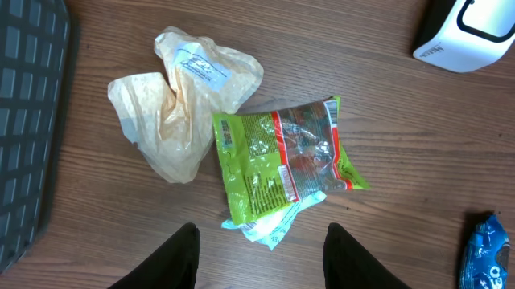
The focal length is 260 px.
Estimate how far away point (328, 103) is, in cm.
36.4
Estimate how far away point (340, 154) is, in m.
0.352
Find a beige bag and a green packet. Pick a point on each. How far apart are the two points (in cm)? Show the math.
Beige bag: at (215, 75), depth ≈ 31.1 cm
Green packet: at (285, 161), depth ≈ 33.8 cm
Difference in the image plane ≈ 13.6 cm
Depth difference = 33.8 - 31.1 = 2.7 cm
Straight-line distance = √(difference in the image plane² + depth difference²) = √(13.6² + 2.7²) = 13.9 cm
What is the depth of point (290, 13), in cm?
35.9
